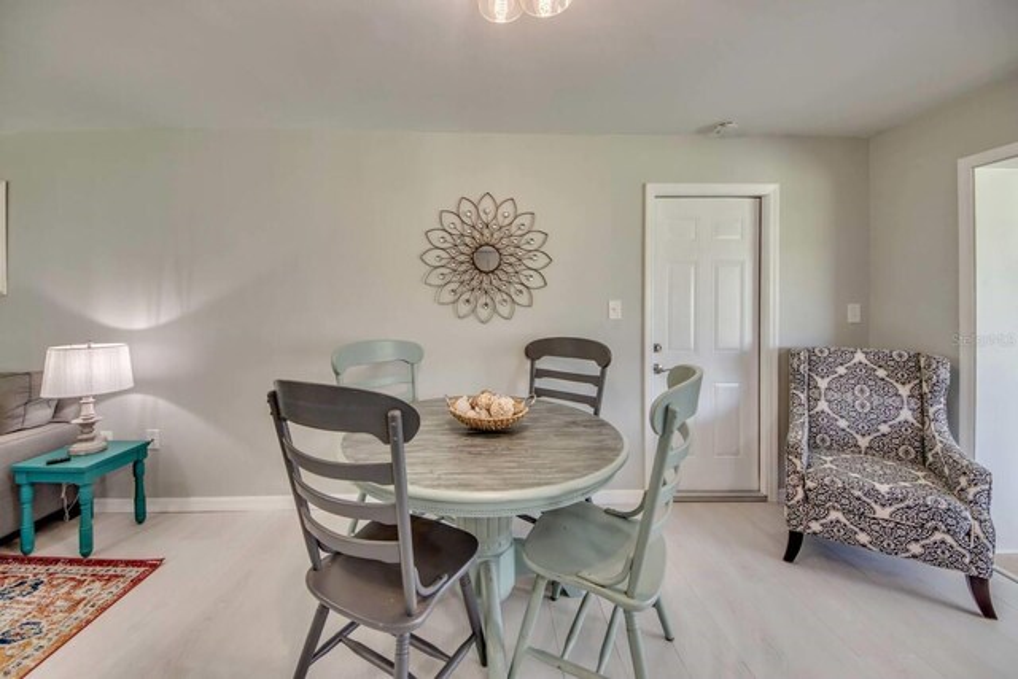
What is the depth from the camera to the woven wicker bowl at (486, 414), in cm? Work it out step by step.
Edge pixels: (447, 402), (528, 412)
True size across the view ≈ 29.3 cm
Size in the image = √((528 − 447)² + (412 − 402)²) = 82 px
Focal length ≈ 430 px
Distance from the camera = focal length × true size ÷ size in the image = 430 × 29.3 ÷ 82 = 153.6 cm
